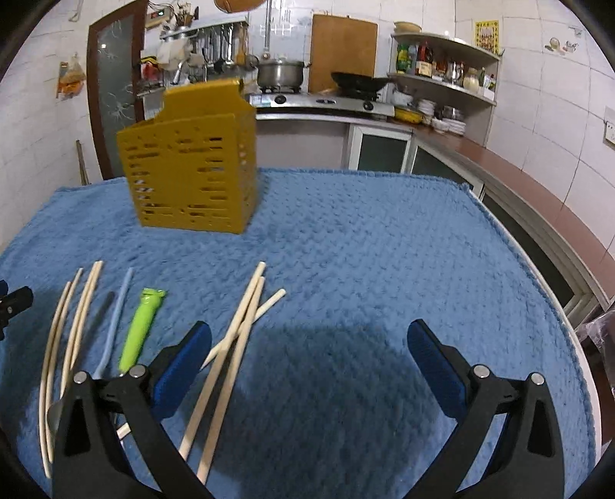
Work out which of the spot at (285, 181) and the spot at (372, 338) is closer to the camera. Reply in plain English. The nearer one is the spot at (372, 338).
Work out which of the spot at (316, 134) and the spot at (382, 372) is closer to the camera. Reply in plain English. The nearer one is the spot at (382, 372).
Work out which of the spot at (484, 180) and the spot at (383, 118) is closer to the camera. Reply in plain English. The nearer one is the spot at (484, 180).
How far away does the spot at (458, 175) sit from the point where this was shot? Reply in plain English. Close to 71.0 centimetres.
Between the spot at (316, 134) and the spot at (458, 175), how far is it? Reply in plain English. approx 67.5 centimetres
How far apart are the spot at (382, 372) and the spot at (372, 338) in real space, point to point? Reply in plain English. Roughly 3.0 centimetres.
